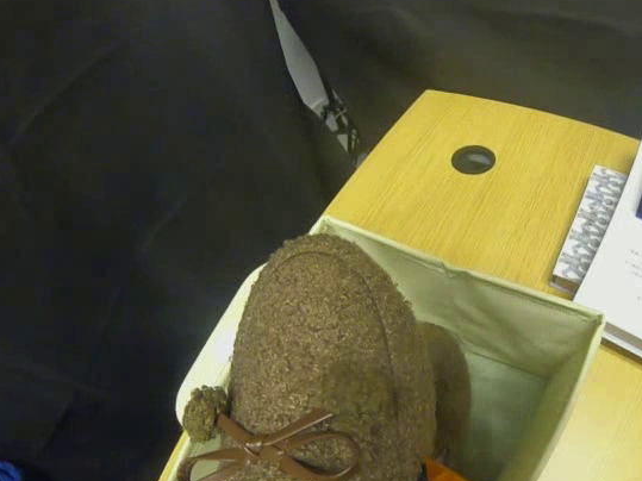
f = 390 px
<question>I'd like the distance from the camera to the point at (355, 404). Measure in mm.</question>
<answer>Depth: 102 millimeters.</answer>
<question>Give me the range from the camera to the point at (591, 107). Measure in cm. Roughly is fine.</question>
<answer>I'd say 45 centimeters.</answer>
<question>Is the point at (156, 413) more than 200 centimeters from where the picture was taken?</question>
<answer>No.</answer>
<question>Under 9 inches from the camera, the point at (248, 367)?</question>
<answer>Yes.</answer>
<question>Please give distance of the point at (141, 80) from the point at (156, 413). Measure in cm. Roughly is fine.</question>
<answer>It comes to 79 centimeters.</answer>
